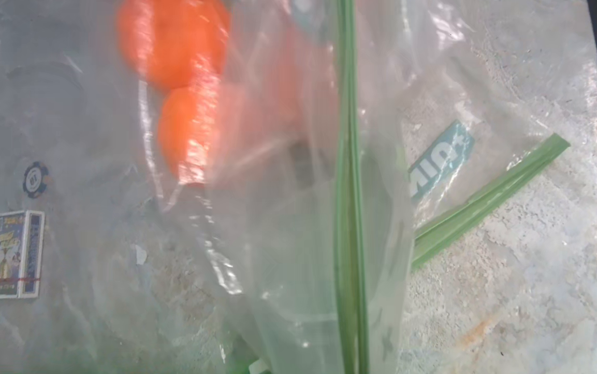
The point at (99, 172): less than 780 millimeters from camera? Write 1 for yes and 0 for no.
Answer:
1
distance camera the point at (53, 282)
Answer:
~422 millimeters
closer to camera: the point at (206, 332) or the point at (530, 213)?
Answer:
The point at (530, 213)
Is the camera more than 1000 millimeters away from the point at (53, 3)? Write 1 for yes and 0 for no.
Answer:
0
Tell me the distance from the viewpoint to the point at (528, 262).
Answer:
~197 millimeters
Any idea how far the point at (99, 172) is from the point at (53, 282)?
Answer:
~124 millimeters
